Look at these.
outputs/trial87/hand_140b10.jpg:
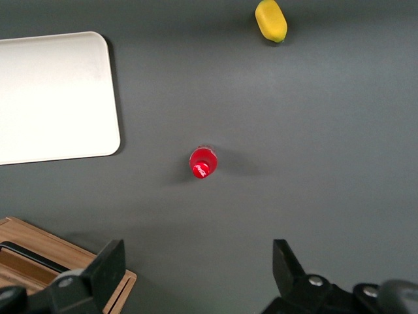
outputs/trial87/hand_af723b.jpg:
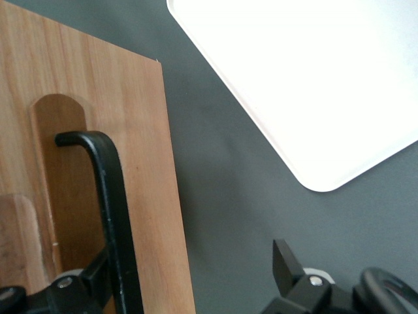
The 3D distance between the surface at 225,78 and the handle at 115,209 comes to 12 inches.
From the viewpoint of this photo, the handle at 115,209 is 5 inches away.
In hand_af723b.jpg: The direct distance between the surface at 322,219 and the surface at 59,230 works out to 12 inches.
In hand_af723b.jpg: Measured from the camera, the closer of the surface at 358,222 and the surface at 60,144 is the surface at 60,144.
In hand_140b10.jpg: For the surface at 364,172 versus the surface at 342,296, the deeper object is the surface at 364,172.
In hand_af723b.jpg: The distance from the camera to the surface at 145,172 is 8 inches.
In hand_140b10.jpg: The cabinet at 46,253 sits 21 inches from the camera.
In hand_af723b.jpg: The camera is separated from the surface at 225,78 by 15 inches.
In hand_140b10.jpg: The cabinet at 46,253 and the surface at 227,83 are 21 inches apart.
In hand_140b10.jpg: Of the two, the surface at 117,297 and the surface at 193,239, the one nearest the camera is the surface at 117,297.
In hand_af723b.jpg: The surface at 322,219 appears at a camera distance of 13 inches.
